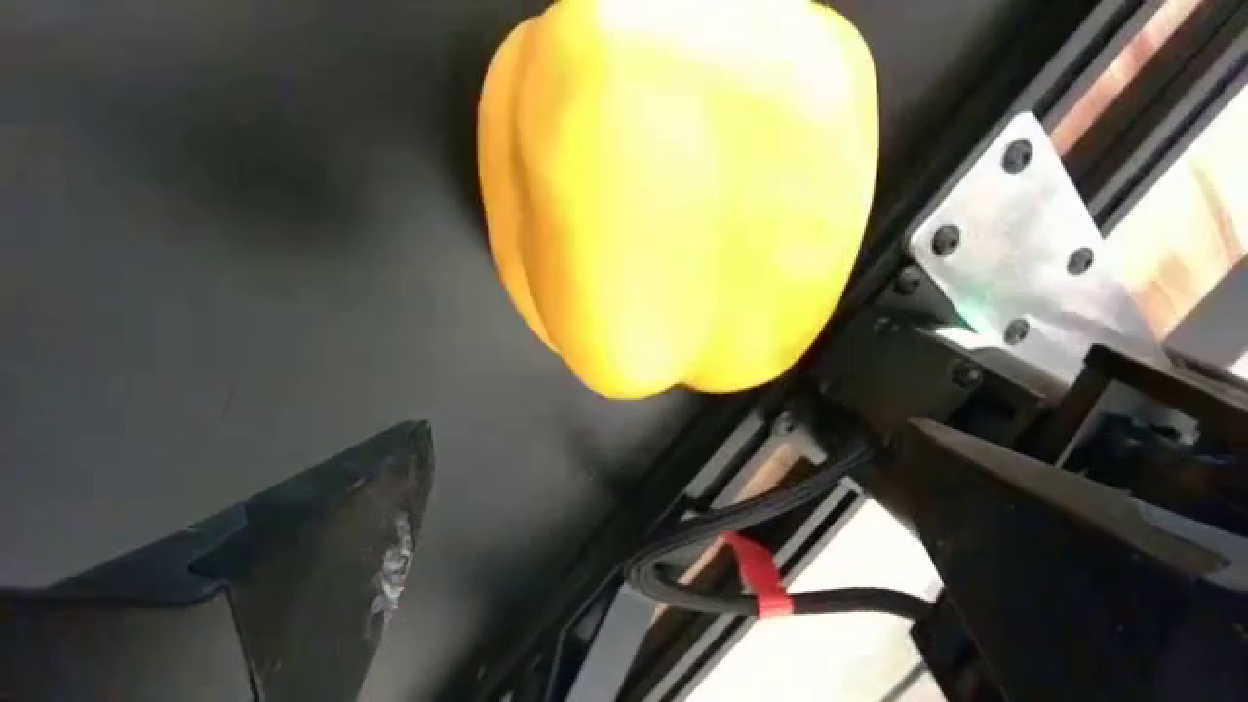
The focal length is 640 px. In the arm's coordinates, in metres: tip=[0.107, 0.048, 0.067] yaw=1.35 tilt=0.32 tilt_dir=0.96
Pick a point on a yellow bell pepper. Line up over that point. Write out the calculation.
Yellow bell pepper: at (671, 186)
Going straight down, the gripper lands at: (647, 393)
Error right in the image ≈ 0.004 m
Error up in the image ≈ 0.041 m
Image right, in the arm's axes = (cos(yaw), sin(yaw)) = (cos(1.35), sin(1.35)) = (0.219, 0.976)
Image up, in the arm's axes = (-sin(yaw), cos(yaw)) = (-0.976, 0.219)
Move = error right × image right + error up × image up = 0.004 × (0.219, 0.976) + 0.041 × (-0.976, 0.219) = (-0.039, 0.013) m
Target = tip + move = (0.107, 0.048) + (-0.039, 0.013) = (0.068, 0.061) m
Distance to move = √((-0.039)² + 0.013²) = 0.041 m
Lined up before the move (within 0.02 m)? 0.041 ≥ 0.02, so no
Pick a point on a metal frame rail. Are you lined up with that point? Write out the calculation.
Metal frame rail: at (995, 233)
Going straight down, the gripper lands at: (647, 393)
Error right in the image ≈ 0.128 m
Error up in the image ≈ 0.009 m
Image right, in the arm's axes = (cos(yaw), sin(yaw)) = (cos(1.35), sin(1.35)) = (0.219, 0.976)
Image up, in the arm's axes = (-sin(yaw), cos(yaw)) = (-0.976, 0.219)
Move = error right × image right + error up × image up = 0.128 × (0.219, 0.976) + 0.009 × (-0.976, 0.219) = (0.019, 0.127) m
Target = tip + move = (0.107, 0.048) + (0.019, 0.127) = (0.126, 0.175) m
Distance to move = √(0.019² + 0.127²) = 0.128 m
Lined up (within 0.02 m)? 0.128 ≥ 0.02, so no
